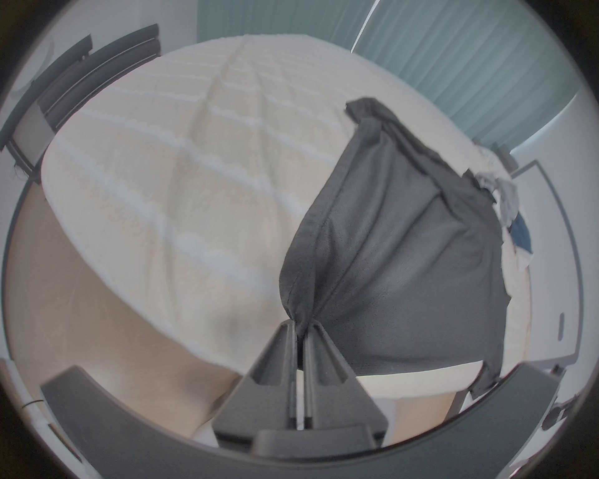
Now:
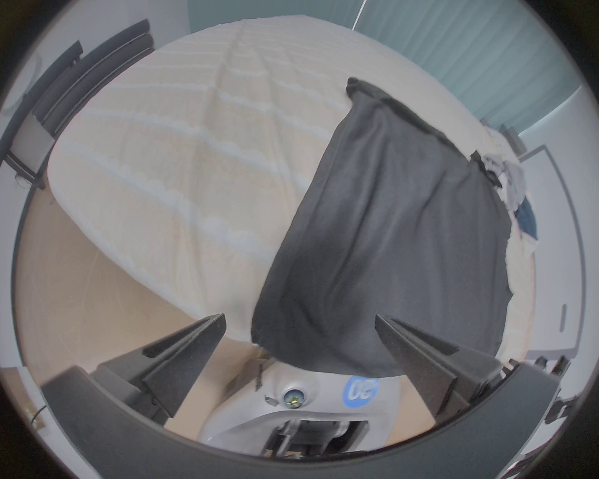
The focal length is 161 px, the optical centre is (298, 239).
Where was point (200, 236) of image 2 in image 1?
[175, 252]
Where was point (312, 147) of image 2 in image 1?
[298, 163]
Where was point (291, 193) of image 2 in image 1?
[273, 211]
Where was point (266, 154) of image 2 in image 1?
[250, 169]
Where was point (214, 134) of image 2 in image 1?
[199, 147]
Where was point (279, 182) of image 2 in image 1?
[260, 199]
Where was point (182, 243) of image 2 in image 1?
[156, 259]
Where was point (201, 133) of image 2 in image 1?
[186, 145]
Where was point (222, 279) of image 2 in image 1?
[195, 301]
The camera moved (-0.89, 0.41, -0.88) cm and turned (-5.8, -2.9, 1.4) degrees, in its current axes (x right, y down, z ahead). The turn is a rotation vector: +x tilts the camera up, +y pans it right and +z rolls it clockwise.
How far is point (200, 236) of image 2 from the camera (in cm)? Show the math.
Match in image 1: (175, 252)
Lens distortion: too large to triangulate
Estimated depth: about 11.8 cm
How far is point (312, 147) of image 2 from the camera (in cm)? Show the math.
Match in image 1: (298, 163)
Lens distortion: too large to triangulate
Estimated depth: about 15.5 cm
